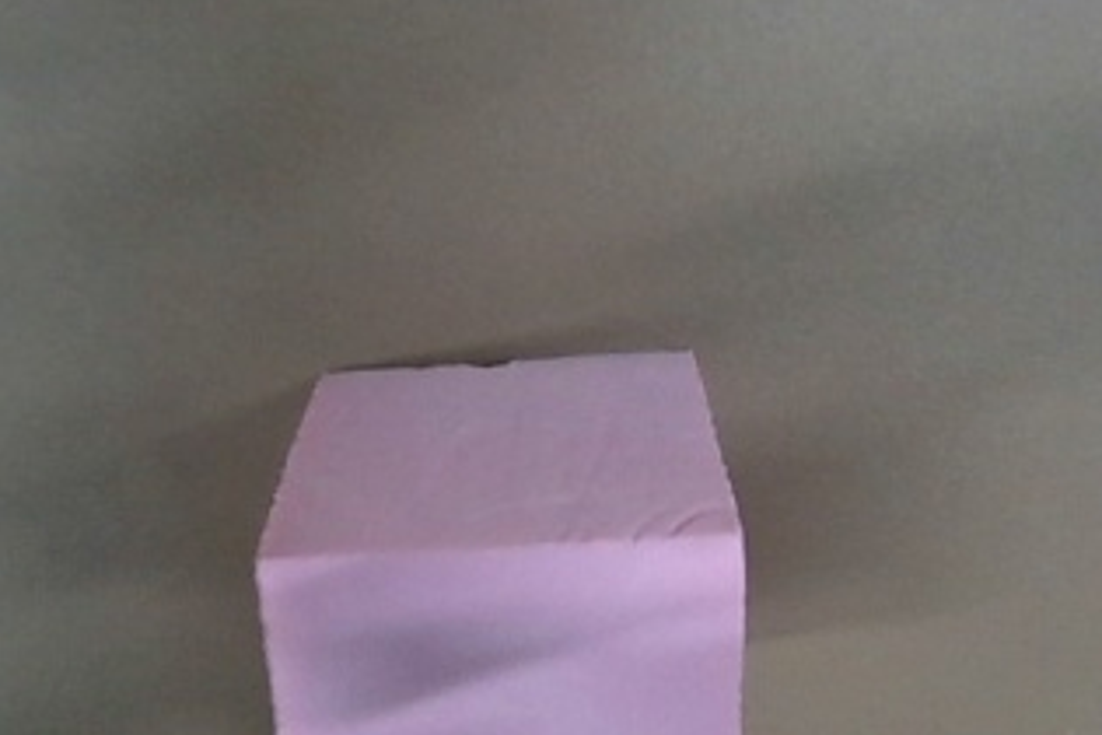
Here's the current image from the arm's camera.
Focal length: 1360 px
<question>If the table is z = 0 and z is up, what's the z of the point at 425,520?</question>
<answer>Roughly 5.1 centimetres.</answer>
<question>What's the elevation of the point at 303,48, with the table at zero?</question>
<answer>Roughly 0.0 centimetres.</answer>
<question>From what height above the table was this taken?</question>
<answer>Roughly 20.2 centimetres.</answer>
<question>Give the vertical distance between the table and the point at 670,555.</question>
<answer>Roughly 6.0 centimetres.</answer>
